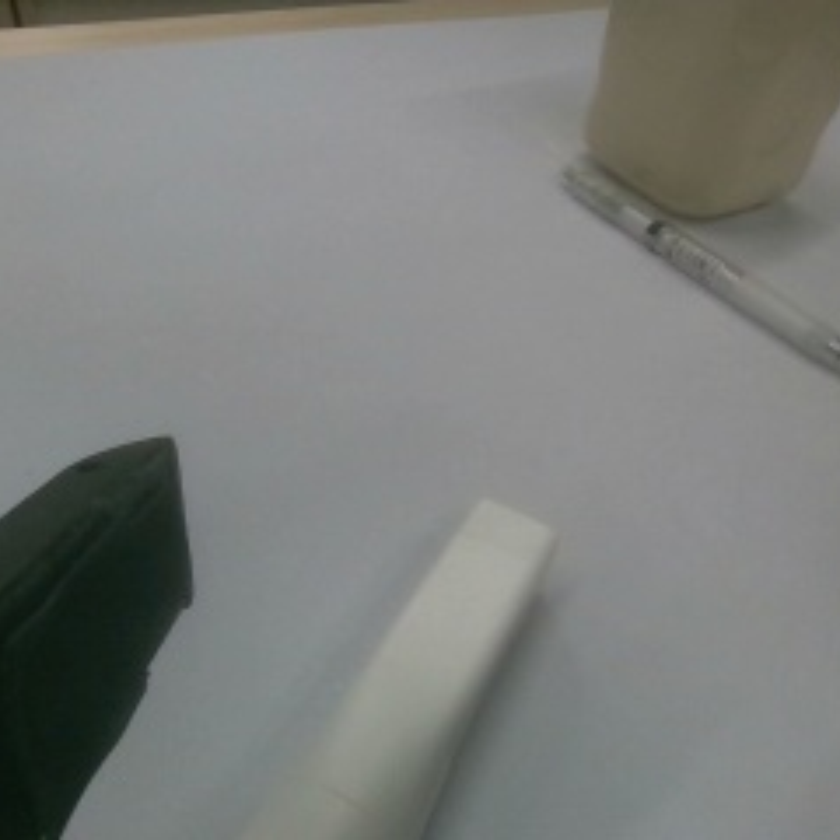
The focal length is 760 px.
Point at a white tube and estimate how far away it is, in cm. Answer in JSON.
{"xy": [362, 792], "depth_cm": 11.6}
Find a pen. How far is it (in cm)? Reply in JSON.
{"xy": [670, 243], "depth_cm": 28.8}
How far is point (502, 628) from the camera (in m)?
0.144
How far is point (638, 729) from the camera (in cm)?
15.5
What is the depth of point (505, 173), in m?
0.329
